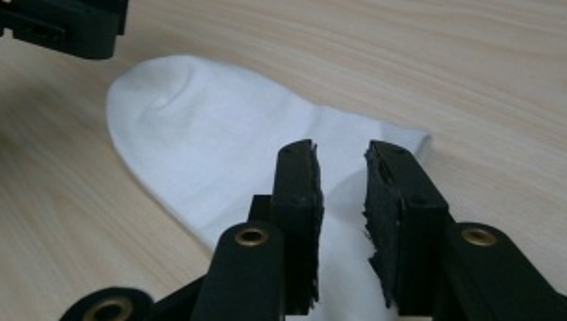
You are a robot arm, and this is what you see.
depth of the surface at [423, 108]: 18.1 centimetres
the surface at [530, 203] depth (from camera): 14.7 centimetres
the surface at [517, 26] observed depth: 19.0 centimetres
the surface at [432, 156] camera depth: 16.8 centimetres
relative depth the surface at [80, 130] wrt the surface at [82, 249]: 4.4 centimetres
camera-to-surface at [317, 307] distance: 14.1 centimetres
est. distance the surface at [423, 108] to the surface at [80, 130]: 19.1 centimetres
